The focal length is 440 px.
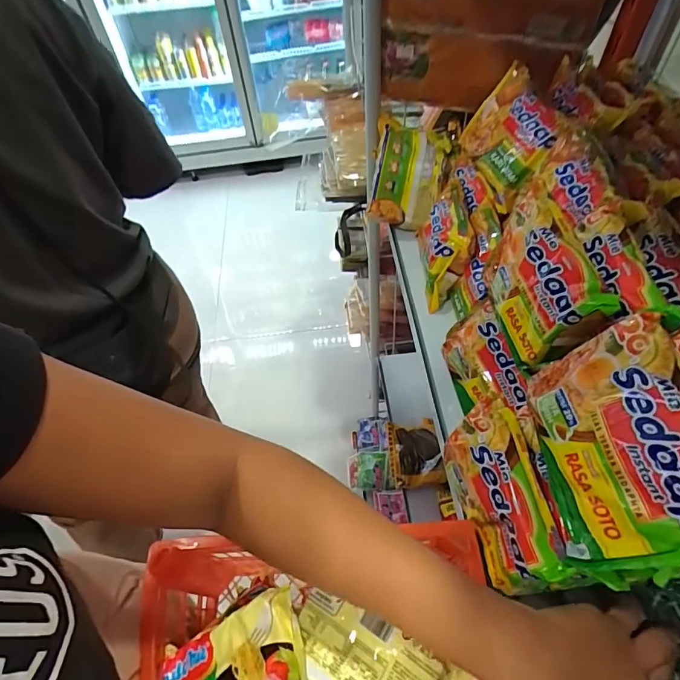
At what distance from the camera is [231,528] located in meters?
0.282

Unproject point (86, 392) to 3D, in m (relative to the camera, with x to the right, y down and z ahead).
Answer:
(-0.145, 0.030, 0.250)

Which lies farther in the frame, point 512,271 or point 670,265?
point 512,271

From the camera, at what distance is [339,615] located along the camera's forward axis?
34.8 centimetres

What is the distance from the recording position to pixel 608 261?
0.334m

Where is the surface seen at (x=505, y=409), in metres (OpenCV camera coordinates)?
(0.132, 0.056, 0.351)

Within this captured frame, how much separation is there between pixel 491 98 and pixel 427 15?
0.400 ft

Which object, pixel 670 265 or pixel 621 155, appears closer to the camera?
pixel 670 265

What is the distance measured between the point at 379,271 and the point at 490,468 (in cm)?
57.7

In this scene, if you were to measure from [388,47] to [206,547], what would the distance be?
0.593 metres

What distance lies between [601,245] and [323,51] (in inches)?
80.38

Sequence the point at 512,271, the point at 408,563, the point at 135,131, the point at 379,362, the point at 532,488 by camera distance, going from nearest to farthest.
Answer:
the point at 408,563 → the point at 532,488 → the point at 512,271 → the point at 135,131 → the point at 379,362

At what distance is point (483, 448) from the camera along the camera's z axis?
34.7 cm

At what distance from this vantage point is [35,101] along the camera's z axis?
1.475ft

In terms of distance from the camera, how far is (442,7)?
53.0 centimetres

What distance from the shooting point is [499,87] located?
549mm

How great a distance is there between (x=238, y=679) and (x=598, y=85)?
0.664 metres

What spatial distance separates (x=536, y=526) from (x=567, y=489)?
0.034 m

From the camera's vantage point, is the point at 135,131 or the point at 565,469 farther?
the point at 135,131

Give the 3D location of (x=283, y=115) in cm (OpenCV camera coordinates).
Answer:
(-27.3, -107.7, 213.1)

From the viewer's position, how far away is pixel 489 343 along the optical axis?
0.415 metres

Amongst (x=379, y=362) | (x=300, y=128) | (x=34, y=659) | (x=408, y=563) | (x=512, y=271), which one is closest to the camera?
(x=34, y=659)

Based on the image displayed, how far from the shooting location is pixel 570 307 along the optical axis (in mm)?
322
